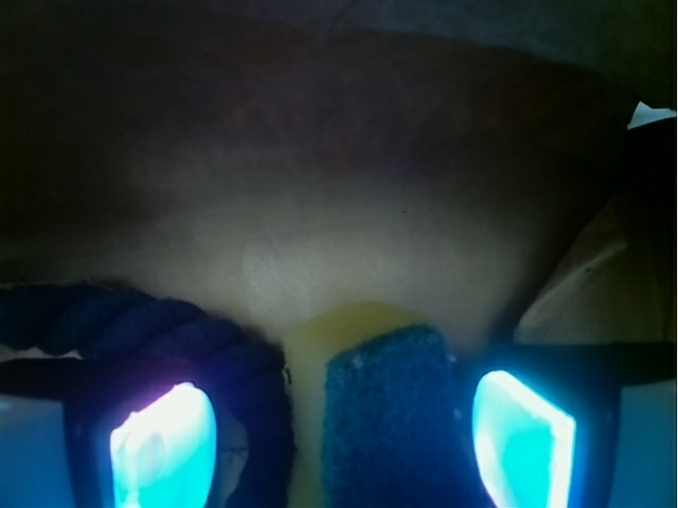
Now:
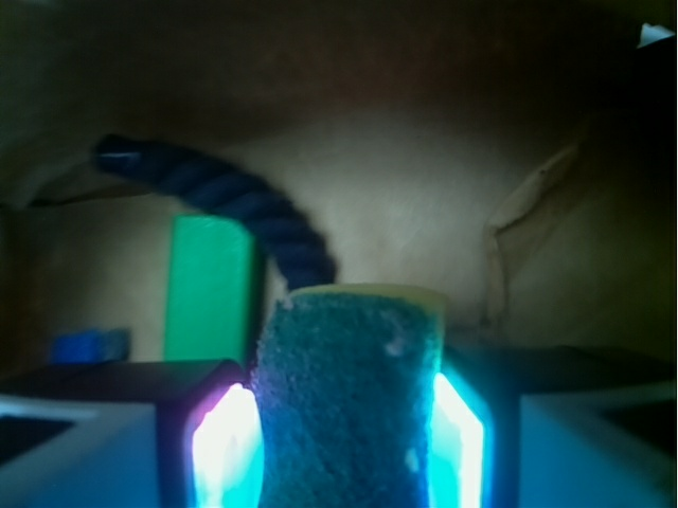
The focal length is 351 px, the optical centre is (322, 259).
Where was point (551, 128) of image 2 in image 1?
[538, 206]
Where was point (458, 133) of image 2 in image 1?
[446, 209]
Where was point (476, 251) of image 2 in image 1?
[473, 337]
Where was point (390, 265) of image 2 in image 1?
hidden
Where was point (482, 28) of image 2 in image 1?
[481, 102]
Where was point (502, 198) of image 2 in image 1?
[496, 278]
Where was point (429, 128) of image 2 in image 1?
[415, 203]
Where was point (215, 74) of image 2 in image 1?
[161, 129]
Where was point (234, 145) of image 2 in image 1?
[177, 214]
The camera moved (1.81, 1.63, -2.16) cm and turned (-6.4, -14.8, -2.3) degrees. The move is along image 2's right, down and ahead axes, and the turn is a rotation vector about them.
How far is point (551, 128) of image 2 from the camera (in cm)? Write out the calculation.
Same point in image 1: (538, 206)
Lens distortion: too large to triangulate
Depth by eye: about 9.8 cm
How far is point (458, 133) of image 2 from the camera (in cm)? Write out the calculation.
Same point in image 1: (446, 209)
Lens distortion: small
Without the rotation = (446, 209) rotated by (6.4, 14.8, 2.3) degrees = (569, 166)
Parallax in x = 569 - 458 = 111 px
Pixels from centre = 569 - 322 = 247 px
Depth = (focal length * move right - pixels from centre * move ahead) / parallax = (351 * 1.81 - 247 * (-2.16)) / 111 = (635.31 - (-533.52)) / 111 = 1168.83 / 111 = 10.5 cm
